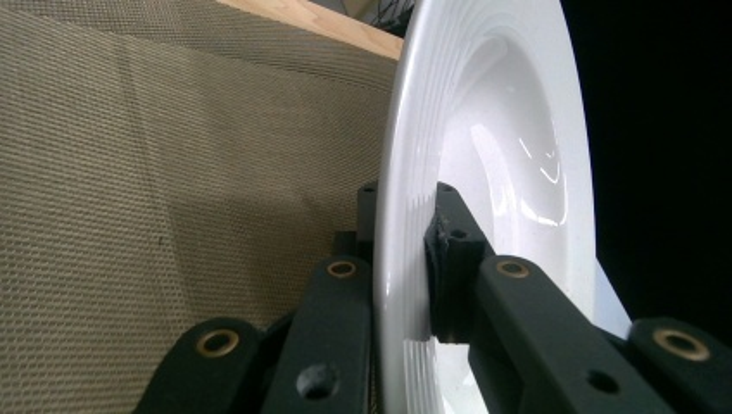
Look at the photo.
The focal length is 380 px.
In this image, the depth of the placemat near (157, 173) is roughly 0.16 m.
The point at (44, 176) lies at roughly 0.14 m from the camera.
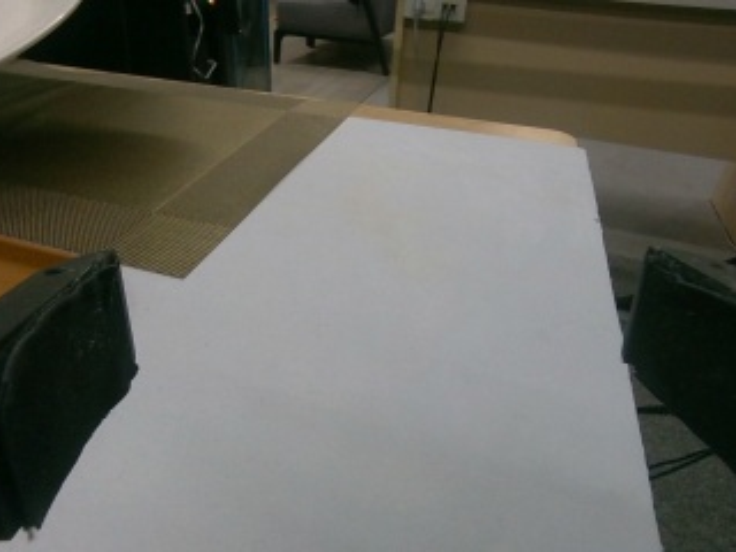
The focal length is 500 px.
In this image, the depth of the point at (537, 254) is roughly 0.27 m.
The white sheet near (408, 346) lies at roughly 0.21 m from the camera.
